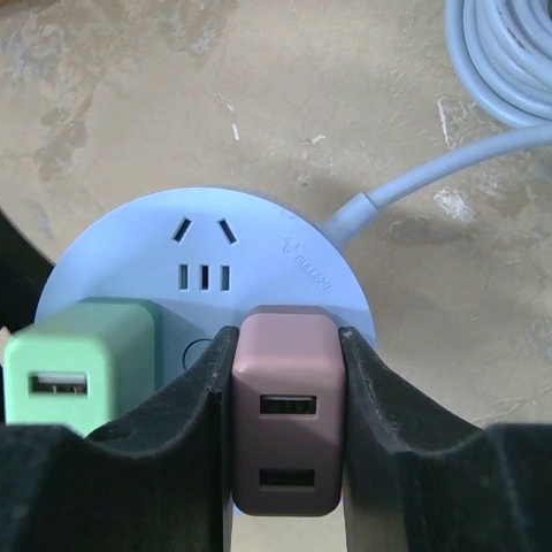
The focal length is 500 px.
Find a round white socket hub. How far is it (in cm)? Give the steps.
Position in the image: (199, 250)
Edge pixels: (36, 310), (341, 254)
Apparent size = √((341 - 36)² + (310 - 254)²) = 310 px
Actual size ≈ 9.3 cm
Distance = focal length · actual size / apparent size = 500 · 9.3 / 310 = 15.0 cm
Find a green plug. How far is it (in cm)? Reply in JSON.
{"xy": [81, 362], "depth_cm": 11.6}
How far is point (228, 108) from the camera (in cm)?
28.1
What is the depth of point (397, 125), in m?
0.238
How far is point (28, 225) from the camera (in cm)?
37.3
